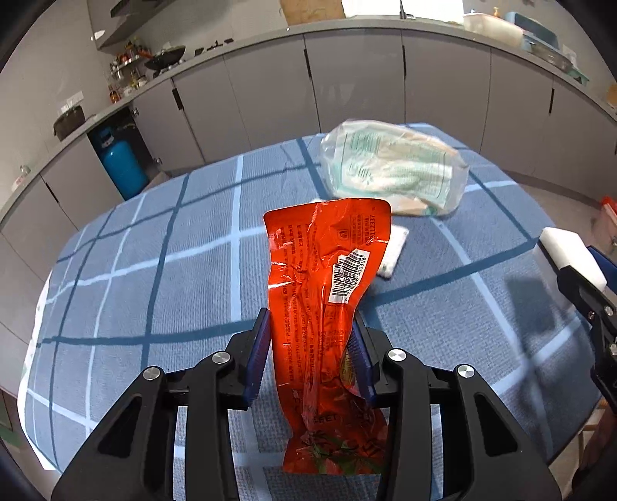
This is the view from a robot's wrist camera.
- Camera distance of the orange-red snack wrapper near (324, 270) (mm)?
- 117 millimeters
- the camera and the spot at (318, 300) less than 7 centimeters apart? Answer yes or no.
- no
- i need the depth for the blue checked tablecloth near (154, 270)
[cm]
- 24.3 centimeters
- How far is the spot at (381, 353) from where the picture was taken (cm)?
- 8.1 centimeters
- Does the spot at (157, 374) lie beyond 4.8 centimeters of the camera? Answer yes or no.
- yes
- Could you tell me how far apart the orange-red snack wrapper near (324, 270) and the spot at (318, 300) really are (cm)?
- 1.5 centimeters
